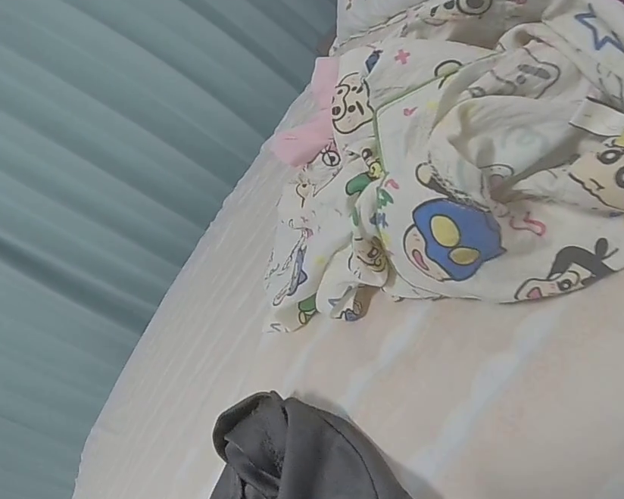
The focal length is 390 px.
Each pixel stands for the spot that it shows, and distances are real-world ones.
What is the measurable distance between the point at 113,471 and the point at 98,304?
94.1 cm

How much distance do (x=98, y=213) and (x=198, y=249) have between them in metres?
0.561

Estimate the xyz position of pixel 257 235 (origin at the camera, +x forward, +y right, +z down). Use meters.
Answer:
(0.649, -0.089, -0.024)

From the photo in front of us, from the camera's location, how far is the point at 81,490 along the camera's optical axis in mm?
966

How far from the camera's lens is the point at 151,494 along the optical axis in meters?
0.431

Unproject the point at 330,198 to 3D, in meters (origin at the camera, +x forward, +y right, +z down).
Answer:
(0.260, 0.012, -0.033)

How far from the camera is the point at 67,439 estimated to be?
1613 millimetres

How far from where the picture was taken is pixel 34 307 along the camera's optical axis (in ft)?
4.655

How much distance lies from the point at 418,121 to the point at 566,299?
0.345ft

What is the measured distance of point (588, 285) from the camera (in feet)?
0.483

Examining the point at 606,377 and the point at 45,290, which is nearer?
the point at 606,377

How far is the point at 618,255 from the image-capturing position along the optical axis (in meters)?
0.141

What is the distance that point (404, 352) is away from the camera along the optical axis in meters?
0.216

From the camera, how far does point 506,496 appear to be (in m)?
0.120

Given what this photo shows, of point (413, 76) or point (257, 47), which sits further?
point (257, 47)

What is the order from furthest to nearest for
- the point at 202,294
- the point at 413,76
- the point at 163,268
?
1. the point at 163,268
2. the point at 202,294
3. the point at 413,76

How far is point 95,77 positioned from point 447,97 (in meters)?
1.489

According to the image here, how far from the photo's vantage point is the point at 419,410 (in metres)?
0.182

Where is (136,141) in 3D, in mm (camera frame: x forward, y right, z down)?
(1391, -623, -399)

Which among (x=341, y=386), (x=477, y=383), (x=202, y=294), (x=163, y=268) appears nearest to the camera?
(x=477, y=383)

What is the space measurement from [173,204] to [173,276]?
27.9cm

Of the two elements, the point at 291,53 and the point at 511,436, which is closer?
the point at 511,436

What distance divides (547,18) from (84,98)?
151.3 cm
